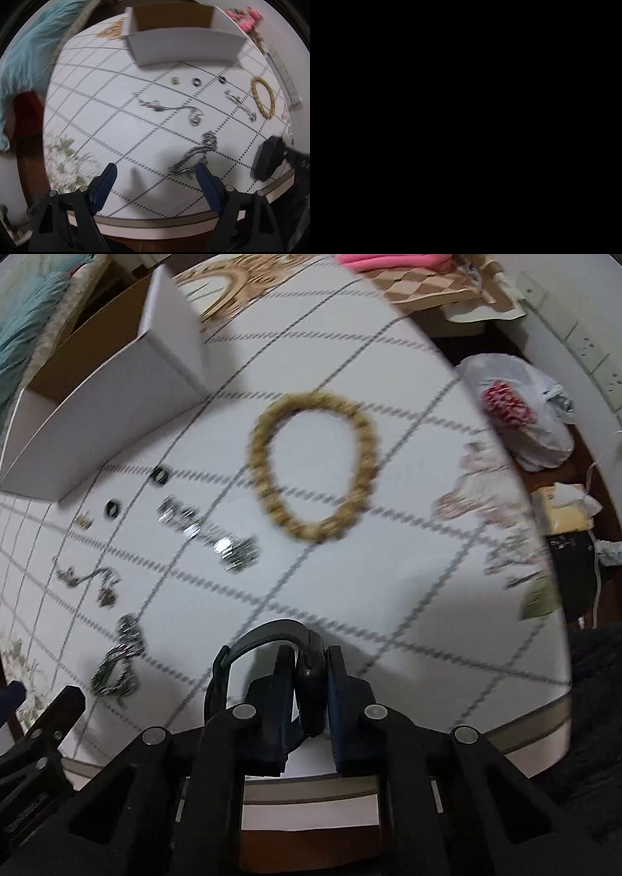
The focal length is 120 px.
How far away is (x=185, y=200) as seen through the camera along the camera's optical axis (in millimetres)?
140

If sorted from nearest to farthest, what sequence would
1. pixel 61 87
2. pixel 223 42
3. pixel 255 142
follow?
pixel 223 42, pixel 255 142, pixel 61 87

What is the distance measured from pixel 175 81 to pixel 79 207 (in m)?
0.18

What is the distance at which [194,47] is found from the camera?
13.9 cm

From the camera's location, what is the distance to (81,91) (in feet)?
0.60

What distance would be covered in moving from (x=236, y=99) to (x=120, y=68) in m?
0.20

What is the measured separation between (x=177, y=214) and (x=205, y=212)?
1.68 inches

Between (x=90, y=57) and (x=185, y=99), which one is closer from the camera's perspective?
(x=185, y=99)

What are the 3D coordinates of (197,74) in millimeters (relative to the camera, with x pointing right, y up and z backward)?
(65, 90, -164)

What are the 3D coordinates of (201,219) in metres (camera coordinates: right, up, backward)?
(0.069, -0.132, -0.132)

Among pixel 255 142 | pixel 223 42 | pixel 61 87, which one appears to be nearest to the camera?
pixel 223 42

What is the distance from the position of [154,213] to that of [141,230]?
0.145 feet

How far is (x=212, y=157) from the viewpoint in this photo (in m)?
0.14

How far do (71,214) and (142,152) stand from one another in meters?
0.21

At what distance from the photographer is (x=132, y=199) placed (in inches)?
5.79

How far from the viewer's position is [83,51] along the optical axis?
0.20m

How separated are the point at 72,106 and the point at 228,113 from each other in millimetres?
266

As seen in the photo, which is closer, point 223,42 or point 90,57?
point 223,42

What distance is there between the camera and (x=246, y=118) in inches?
5.73

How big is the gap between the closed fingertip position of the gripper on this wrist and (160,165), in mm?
23

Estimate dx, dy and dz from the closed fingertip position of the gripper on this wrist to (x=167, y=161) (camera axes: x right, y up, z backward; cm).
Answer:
(1.6, -0.3, -2.0)

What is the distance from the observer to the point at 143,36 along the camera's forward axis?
112 mm

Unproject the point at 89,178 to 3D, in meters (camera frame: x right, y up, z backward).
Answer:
(-0.105, -0.073, -0.157)

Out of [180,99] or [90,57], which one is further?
[90,57]

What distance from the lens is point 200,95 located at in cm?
15.8

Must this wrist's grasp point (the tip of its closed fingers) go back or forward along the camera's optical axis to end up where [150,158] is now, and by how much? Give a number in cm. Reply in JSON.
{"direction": "forward", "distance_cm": 2.2}

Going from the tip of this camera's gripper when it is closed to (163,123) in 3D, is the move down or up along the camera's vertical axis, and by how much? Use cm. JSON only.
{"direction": "up", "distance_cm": 4.6}
